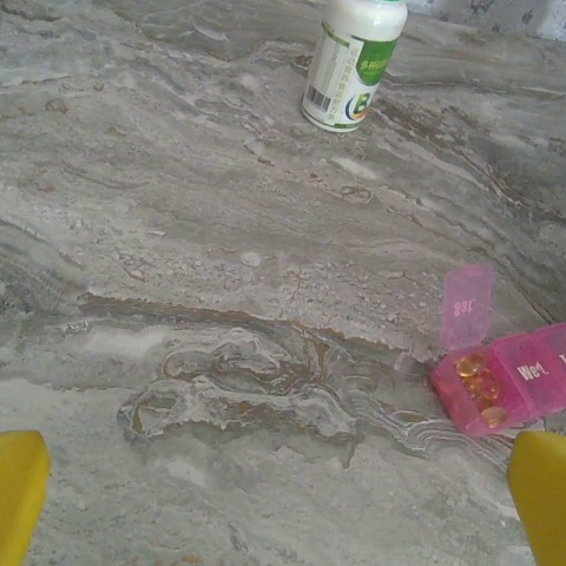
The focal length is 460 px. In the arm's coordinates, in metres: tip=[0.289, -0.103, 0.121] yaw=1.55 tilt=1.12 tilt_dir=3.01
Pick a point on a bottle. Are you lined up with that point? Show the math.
Bottle: pixel (361, 34)
Where the gripper would land if lowered vertically: (218, 542)
Offset right in the image ~ 0.057 m
Offset up in the image ~ 0.261 m
Image right, in the arm's axes = (cos(yaw), sin(yaw)) = (cos(1.55), sin(1.55)) = (0.021, 1.000)
Image up, in the arm's axes = (-sin(yaw), cos(yaw)) = (-1.000, 0.021)
Move = offset right * image right + offset up * image up = 0.057 * (0.021, 1.000) + 0.261 * (-1.000, 0.021) = (-0.260, 0.062) m
Target = tip + move = (0.289, -0.103) + (-0.260, 0.062) = (0.029, -0.041) m
Distance to move = sqrt((-0.260)**2 + 0.062**2) = 0.267 m
Lined up (within 0.02 m)? 0.267 >= 0.02, so no
